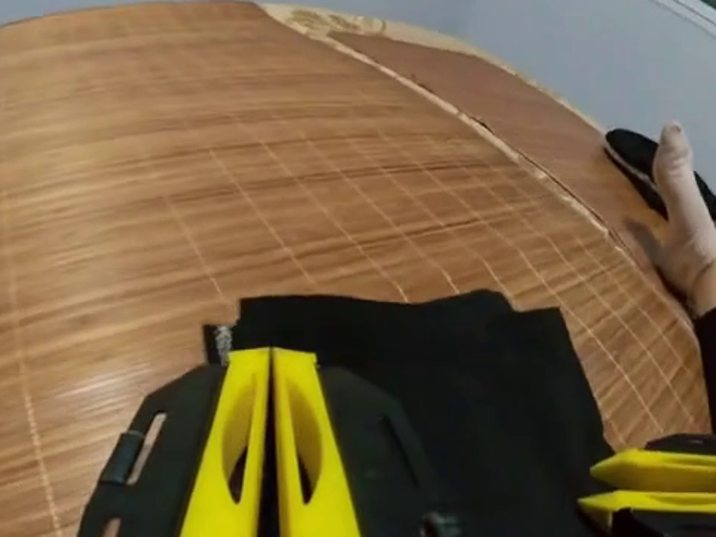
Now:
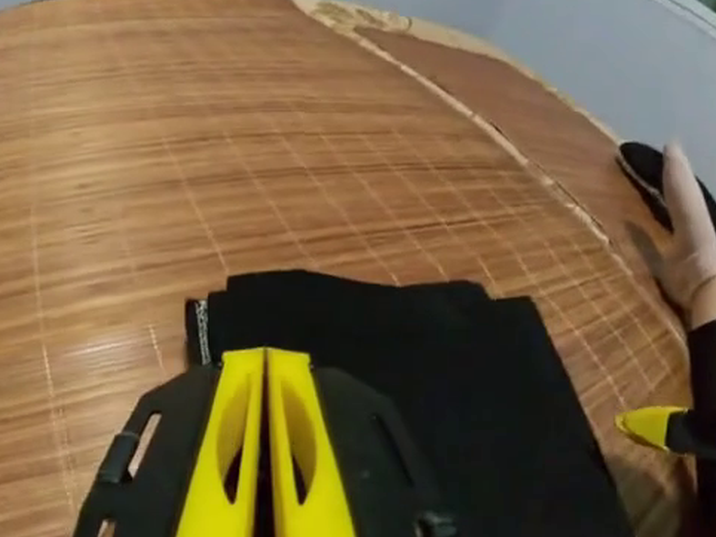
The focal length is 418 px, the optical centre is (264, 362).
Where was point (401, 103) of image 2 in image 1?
[385, 105]
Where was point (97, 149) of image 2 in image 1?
[73, 171]
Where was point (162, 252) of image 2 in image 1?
[149, 277]
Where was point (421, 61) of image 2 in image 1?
[399, 62]
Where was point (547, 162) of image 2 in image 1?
[537, 156]
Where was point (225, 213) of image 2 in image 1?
[213, 230]
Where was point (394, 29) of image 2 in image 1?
[368, 31]
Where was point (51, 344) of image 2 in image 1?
[33, 387]
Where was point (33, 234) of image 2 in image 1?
[9, 265]
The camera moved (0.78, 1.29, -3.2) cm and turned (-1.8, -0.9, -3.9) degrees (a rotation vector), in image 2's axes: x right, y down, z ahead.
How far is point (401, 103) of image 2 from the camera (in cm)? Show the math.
Same point in image 1: (385, 105)
Lens distortion: too large to triangulate
Estimated depth ≈ 74.8 cm
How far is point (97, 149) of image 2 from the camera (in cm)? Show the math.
Same point in image 1: (73, 171)
Lens distortion: too large to triangulate
Estimated depth ≈ 49.7 cm
